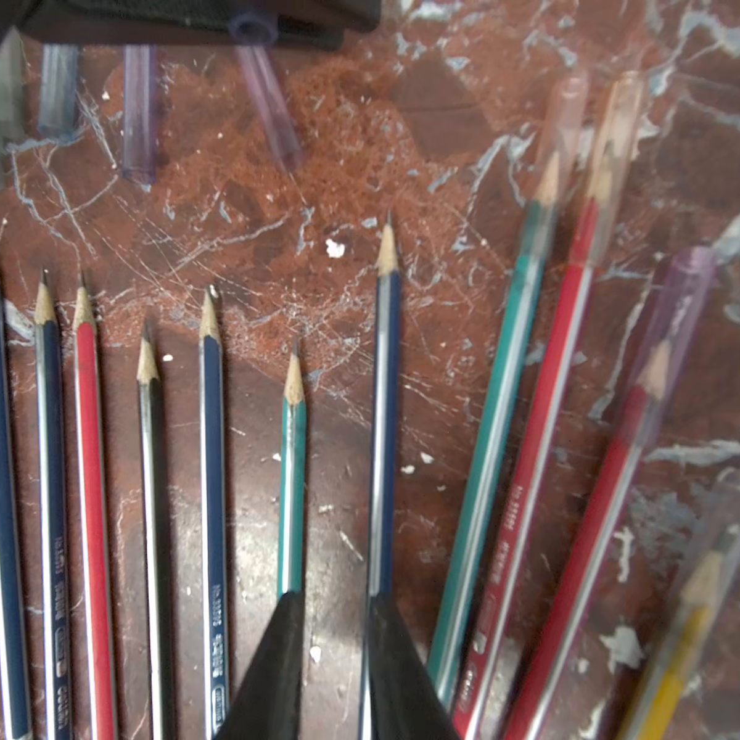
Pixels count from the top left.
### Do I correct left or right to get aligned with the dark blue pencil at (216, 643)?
left

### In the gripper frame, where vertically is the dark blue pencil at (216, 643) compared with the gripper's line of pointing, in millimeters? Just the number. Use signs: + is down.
36

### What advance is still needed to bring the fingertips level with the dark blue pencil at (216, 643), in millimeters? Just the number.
15

